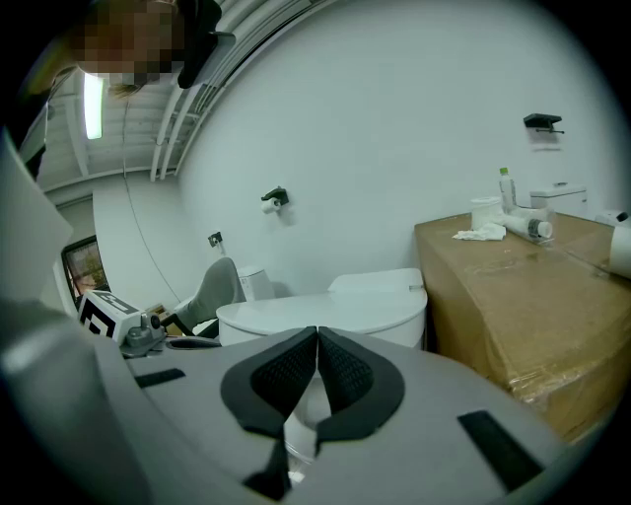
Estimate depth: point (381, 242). 79.1 cm
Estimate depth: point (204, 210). 163.7 cm
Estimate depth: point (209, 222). 164.6 cm
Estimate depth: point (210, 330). 32.0 cm
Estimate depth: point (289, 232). 107.7 cm
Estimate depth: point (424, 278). 47.7 cm
